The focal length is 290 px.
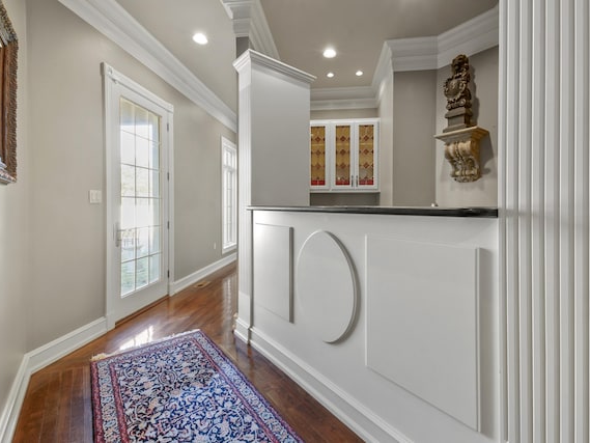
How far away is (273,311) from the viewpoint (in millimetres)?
2103

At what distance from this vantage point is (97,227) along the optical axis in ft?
8.57

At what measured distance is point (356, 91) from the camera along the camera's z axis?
4544 millimetres

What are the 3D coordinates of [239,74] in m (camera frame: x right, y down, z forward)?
(-0.47, -1.25, 2.51)

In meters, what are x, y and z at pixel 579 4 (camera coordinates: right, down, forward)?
(0.72, -0.55, 0.72)

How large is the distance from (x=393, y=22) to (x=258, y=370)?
337 centimetres

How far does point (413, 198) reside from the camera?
3485 millimetres

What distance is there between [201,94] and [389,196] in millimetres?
3106

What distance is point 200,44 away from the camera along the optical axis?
3197 mm

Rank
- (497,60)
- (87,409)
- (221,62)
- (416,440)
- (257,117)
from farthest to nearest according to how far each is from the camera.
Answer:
(221,62) > (497,60) > (257,117) > (87,409) > (416,440)

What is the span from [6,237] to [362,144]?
151 inches

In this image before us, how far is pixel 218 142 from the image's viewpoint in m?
5.16

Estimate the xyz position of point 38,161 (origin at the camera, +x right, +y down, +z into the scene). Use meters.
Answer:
(-1.81, -0.43, 2.14)

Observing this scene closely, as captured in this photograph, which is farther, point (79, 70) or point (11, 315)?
point (79, 70)

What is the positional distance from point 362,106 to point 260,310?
374 cm

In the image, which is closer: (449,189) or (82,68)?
(82,68)

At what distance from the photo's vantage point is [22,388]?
1796 mm

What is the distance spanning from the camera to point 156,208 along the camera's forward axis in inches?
139

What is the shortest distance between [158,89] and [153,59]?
31 centimetres

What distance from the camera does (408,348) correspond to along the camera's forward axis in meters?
1.15

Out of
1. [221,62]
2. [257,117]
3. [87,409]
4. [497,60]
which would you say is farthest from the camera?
[221,62]

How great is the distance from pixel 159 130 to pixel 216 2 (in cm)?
157
